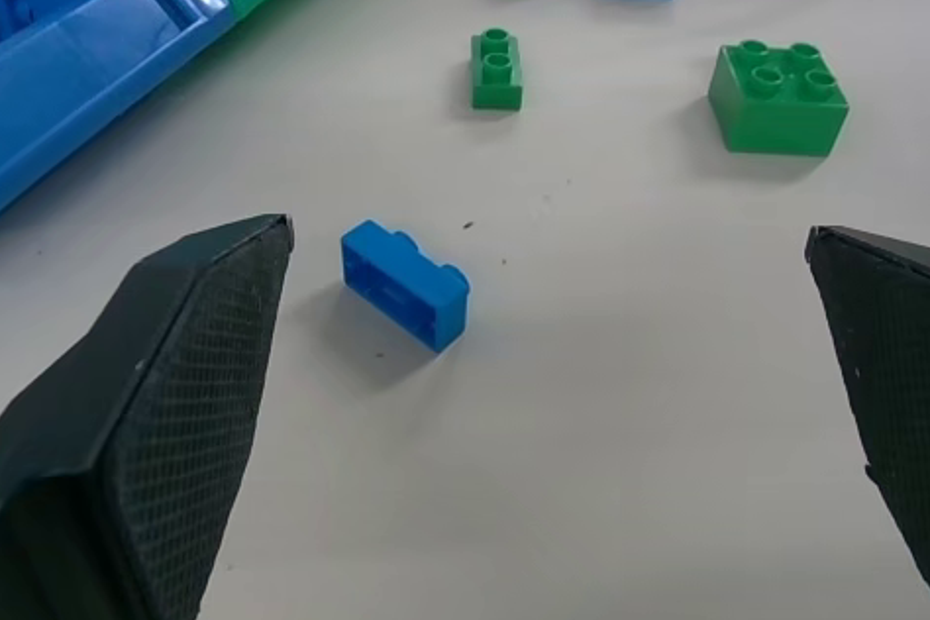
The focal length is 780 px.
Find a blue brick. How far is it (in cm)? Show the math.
Position in the image: (403, 283)
Opposite edges: (344, 233), (466, 326)
Span in pixels = √((466 - 344)² + (326 - 233)²) = 153 px
Actual span ≈ 3.4 cm
Distance = focal length · actual span / span in pixels = 780 · 3.4 / 153 = 17.3 cm
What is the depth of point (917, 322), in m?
0.078
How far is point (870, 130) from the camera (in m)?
0.241
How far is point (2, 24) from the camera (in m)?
0.213
